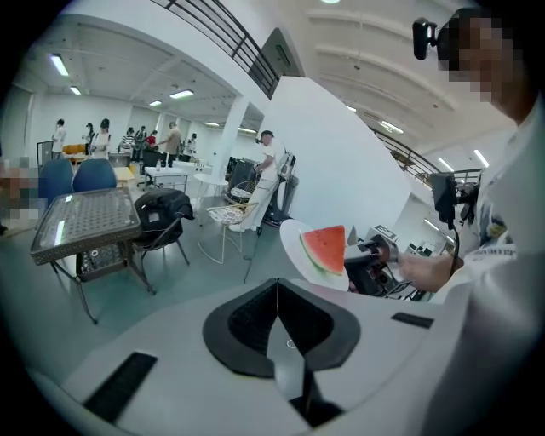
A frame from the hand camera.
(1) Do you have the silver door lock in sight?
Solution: No.
(2) How far does the spot at pixel (265, 115) lie from the point of view of this shot? Give it in metres. Reply in plain English.
Solution: From the lens, the spot at pixel (265, 115) is about 3.04 metres away.
(3) What's the straight distance from the spot at pixel (375, 144) over to the spot at pixel (201, 165)? Give it in metres. Reply in plain English.
Solution: The vector from the spot at pixel (375, 144) to the spot at pixel (201, 165) has a length of 5.59 metres.
(4) Locate the watermelon and estimate the distance from the camera (metres).
Solution: (327, 249), 0.18 metres
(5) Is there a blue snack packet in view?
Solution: No.
